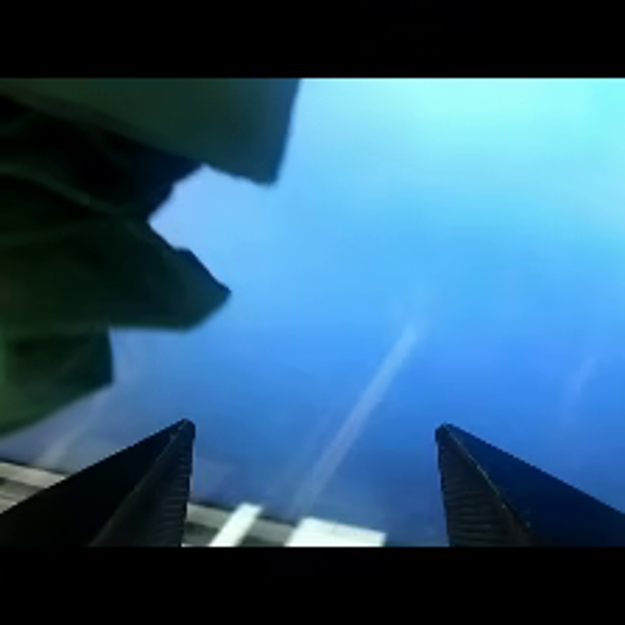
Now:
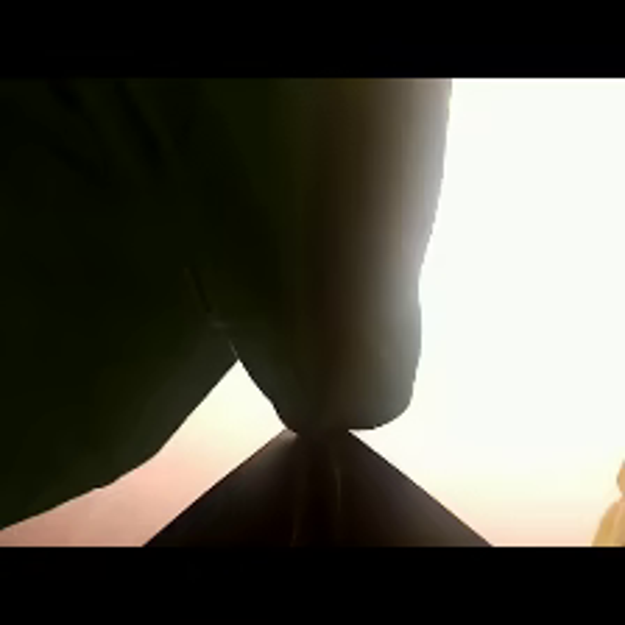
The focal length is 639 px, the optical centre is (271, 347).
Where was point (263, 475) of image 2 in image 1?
on the gripper
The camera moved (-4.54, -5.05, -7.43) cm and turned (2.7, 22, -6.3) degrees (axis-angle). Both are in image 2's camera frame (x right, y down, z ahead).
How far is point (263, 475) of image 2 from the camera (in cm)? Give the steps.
In image 1: it moves with the camera, so can't triangulate
Depth by eye ≈ 12.8 cm
